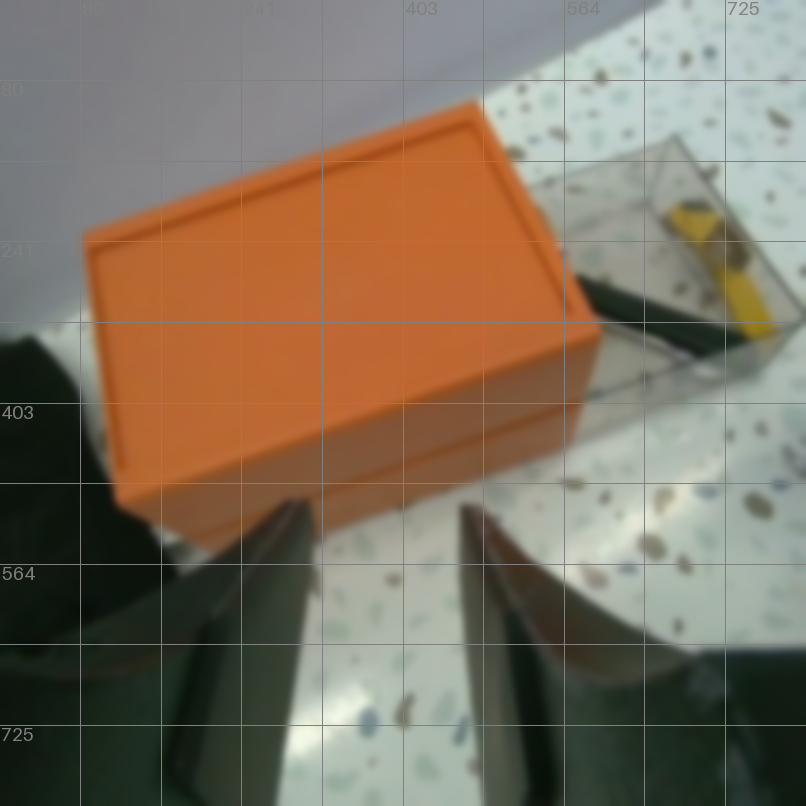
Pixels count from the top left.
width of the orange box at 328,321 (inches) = 9.0
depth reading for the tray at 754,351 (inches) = 15.5
